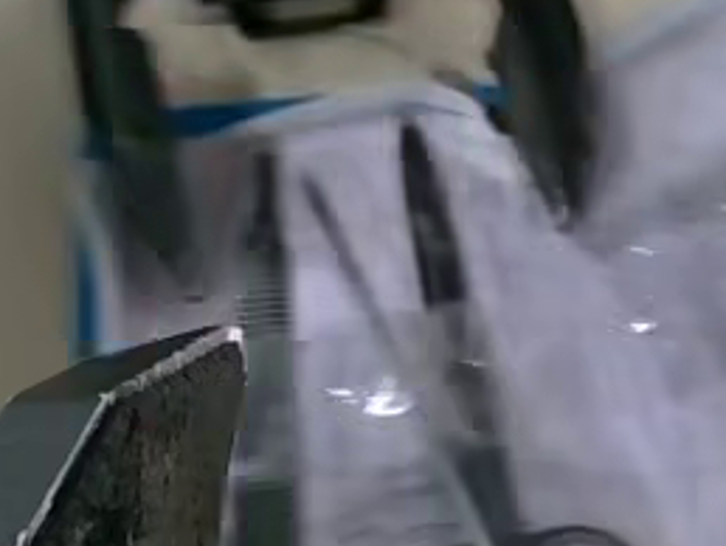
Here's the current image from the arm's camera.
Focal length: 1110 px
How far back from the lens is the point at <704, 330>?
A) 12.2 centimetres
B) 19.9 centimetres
B
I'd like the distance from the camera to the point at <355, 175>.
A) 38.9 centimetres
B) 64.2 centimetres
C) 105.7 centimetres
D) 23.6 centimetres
D
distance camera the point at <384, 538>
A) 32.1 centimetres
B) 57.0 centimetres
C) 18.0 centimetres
C
